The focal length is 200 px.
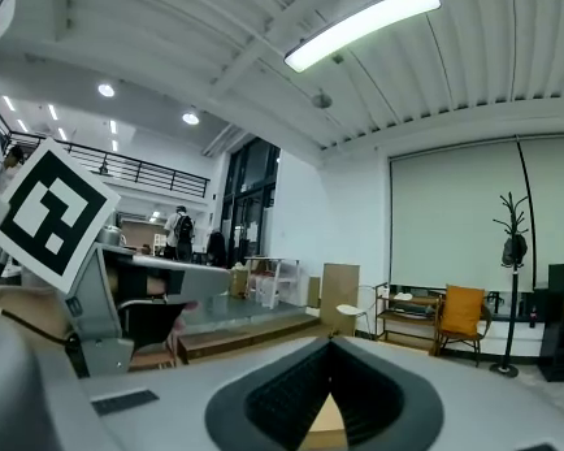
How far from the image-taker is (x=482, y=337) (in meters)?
0.995

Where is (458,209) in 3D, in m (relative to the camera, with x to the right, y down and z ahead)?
(2.076, -0.223, 1.748)

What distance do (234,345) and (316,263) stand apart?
1752 millimetres

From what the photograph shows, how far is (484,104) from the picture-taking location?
1379mm

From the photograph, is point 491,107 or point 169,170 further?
point 169,170

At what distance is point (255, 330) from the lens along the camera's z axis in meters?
2.118

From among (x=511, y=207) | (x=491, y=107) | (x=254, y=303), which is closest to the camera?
(x=511, y=207)

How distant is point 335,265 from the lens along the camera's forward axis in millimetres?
2759

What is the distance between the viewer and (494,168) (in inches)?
56.68

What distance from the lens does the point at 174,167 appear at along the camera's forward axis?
6549 mm

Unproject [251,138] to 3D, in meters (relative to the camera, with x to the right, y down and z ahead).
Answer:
(-1.078, -2.863, 6.362)

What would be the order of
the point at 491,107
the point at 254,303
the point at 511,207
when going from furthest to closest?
the point at 254,303 > the point at 491,107 > the point at 511,207

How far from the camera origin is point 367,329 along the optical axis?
7.241 feet

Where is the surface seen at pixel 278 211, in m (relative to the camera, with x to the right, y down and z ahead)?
(-0.072, -0.296, 4.109)

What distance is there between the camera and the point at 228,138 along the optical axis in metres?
6.681

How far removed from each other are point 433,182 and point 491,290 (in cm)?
153.4

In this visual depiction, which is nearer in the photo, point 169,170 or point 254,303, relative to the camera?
point 254,303

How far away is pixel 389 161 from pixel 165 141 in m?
7.007

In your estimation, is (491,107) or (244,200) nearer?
(491,107)

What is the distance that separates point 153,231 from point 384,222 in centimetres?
662.3

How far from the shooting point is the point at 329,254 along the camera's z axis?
291.5cm

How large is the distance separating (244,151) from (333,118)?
15.526 feet

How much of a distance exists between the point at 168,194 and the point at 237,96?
522.2 cm
